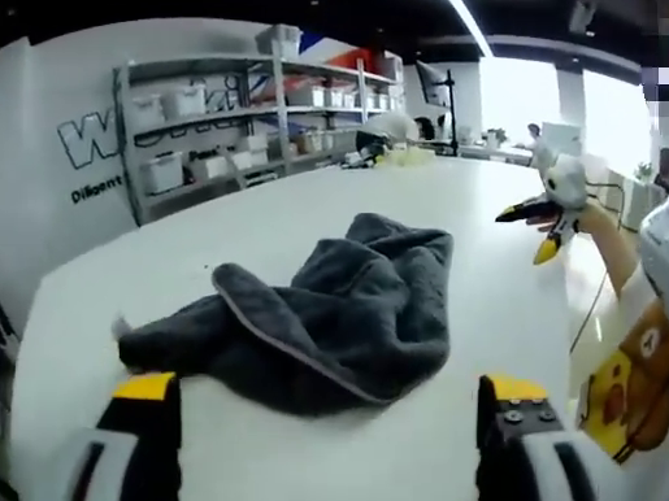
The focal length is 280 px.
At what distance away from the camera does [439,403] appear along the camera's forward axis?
0.21 m

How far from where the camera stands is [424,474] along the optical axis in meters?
0.15

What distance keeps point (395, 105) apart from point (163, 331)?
18.465 feet

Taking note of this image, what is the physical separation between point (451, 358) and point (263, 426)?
0.20 meters

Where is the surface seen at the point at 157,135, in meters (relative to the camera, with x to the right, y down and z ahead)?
(-1.833, -1.185, 2.197)

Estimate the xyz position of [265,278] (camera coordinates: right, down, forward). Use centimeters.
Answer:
(-11.5, 4.6, 44.4)

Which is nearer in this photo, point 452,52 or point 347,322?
point 347,322

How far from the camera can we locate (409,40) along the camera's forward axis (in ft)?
13.90

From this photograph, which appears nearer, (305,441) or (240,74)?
(305,441)

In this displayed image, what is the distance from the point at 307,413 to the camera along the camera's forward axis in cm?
21.5

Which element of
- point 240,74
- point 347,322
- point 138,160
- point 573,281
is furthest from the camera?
point 240,74

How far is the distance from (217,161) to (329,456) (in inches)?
99.32

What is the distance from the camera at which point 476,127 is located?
4790 millimetres

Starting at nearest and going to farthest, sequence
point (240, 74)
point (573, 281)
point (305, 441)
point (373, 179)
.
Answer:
1. point (305, 441)
2. point (573, 281)
3. point (373, 179)
4. point (240, 74)

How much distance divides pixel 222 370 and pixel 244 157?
261.4cm

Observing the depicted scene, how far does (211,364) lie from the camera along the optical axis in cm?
25.9

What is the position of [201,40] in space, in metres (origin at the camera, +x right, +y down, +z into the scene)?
(-1.561, -2.433, 2.173)

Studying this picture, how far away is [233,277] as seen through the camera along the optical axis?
32.5 centimetres

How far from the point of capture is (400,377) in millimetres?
223

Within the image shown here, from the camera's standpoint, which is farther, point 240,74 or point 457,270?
point 240,74

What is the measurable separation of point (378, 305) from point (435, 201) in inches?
22.69

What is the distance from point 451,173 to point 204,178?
203.5 centimetres

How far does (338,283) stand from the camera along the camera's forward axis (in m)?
0.37
